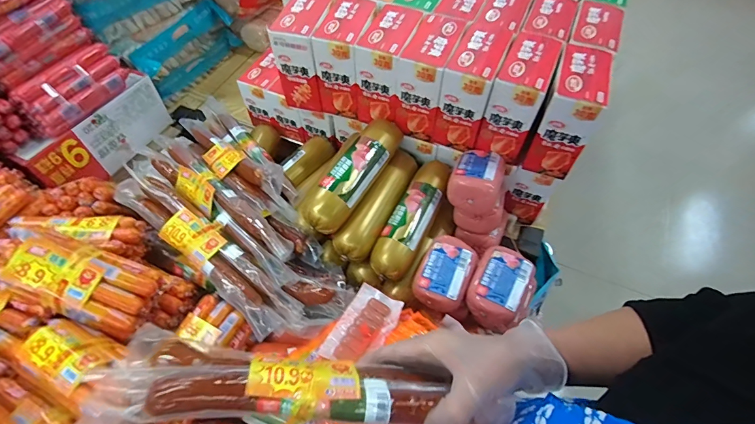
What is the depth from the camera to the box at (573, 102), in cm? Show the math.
Opposite edges: (596, 48), (549, 175)
Physical size across the view ≈ 19.3 cm
Size in pixels = √((596 − 549)² + (175 − 48)²) = 135 px
Focal length ≈ 390 px
Depth = focal length × physical size ÷ size in pixels = 390 × 19.3 ÷ 135 = 55.8 cm
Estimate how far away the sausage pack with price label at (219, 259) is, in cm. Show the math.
Opposite edges: (138, 157), (315, 333)
Physical size across the view ≈ 33.2 cm
Size in pixels = √((315 − 138)² + (333 − 157)²) = 250 px
Depth = focal length × physical size ÷ size in pixels = 390 × 33.2 ÷ 250 = 51.8 cm
